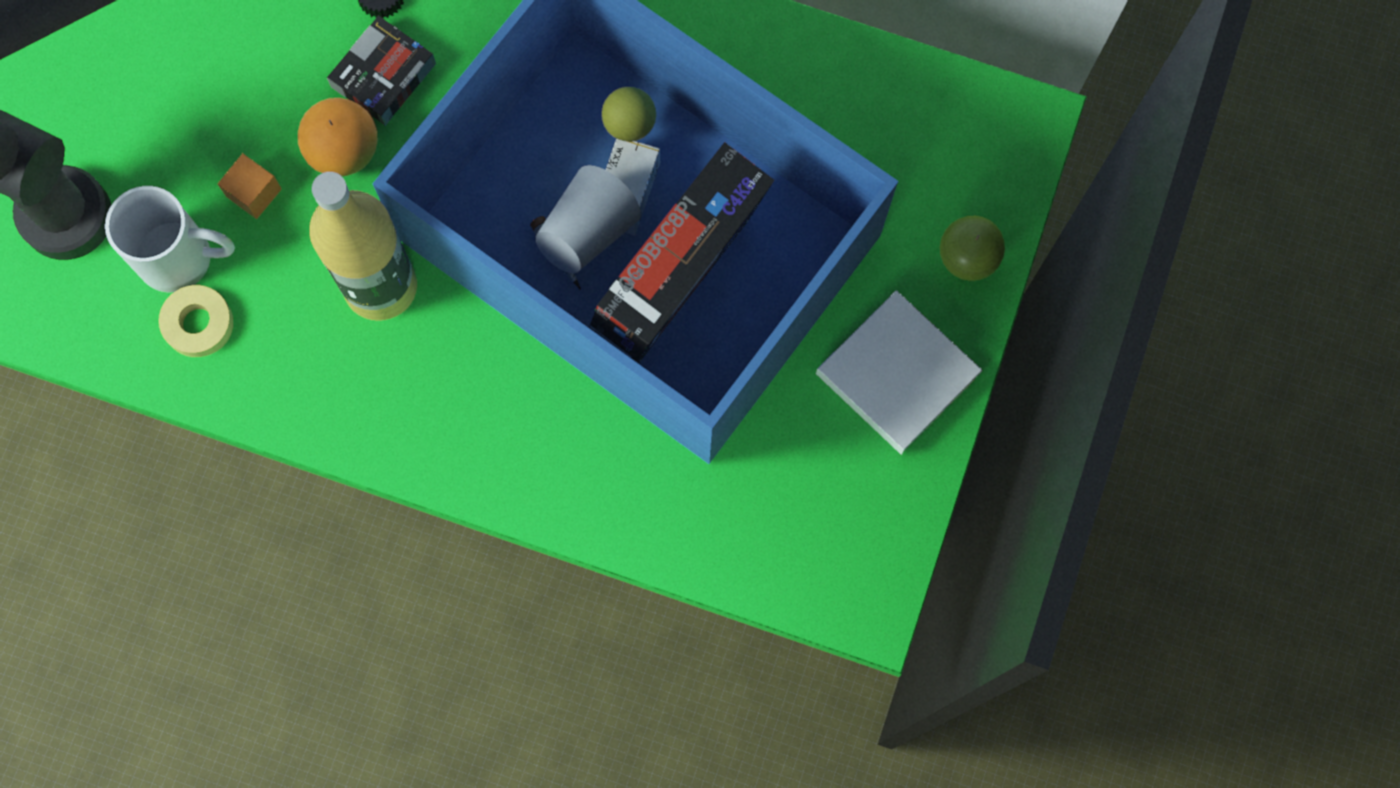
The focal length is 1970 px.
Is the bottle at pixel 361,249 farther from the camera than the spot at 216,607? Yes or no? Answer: no
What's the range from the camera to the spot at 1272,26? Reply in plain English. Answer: Relative to the camera, the spot at 1272,26 sits at a depth of 2.91 m.
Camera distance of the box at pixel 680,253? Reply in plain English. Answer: The z-distance from the camera to the box at pixel 680,253 is 1.86 m.
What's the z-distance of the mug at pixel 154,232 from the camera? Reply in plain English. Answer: The z-distance from the camera to the mug at pixel 154,232 is 2.03 m.
